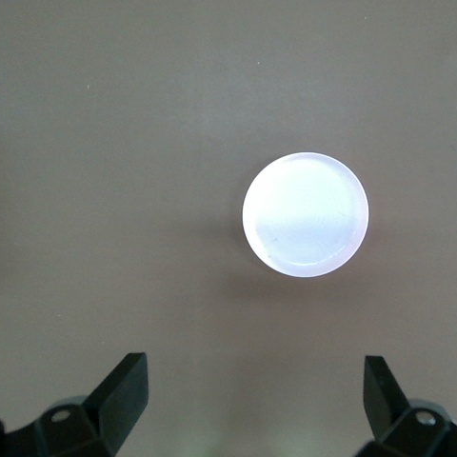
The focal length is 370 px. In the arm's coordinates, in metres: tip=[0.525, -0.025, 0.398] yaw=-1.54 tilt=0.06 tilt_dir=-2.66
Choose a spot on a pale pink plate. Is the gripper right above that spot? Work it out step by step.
Pale pink plate: pixel (304, 214)
Where the gripper would land: (266, 225)
Gap right in the picture ≈ 0.056 m
Gap up in the picture ≈ 0.015 m
Picture right, in the arm's axes = (cos(yaw), sin(yaw)) = (cos(-1.54), sin(-1.54)) = (0.031, -1.000)
Picture up, in the arm's axes = (-sin(yaw), cos(yaw)) = (1.000, 0.031)
Move = gap right × picture right + gap up × picture up = 0.056 × (0.031, -1.000) + 0.015 × (1.000, 0.031) = (0.017, -0.056) m
Target = tip + move = (0.525, -0.025) + (0.017, -0.056) = (0.542, -0.081) m
Distance to move = √(0.017² + (-0.056)²) = 0.059 m
Lined up (within 0.02 m)? 0.059 ≥ 0.02, so no
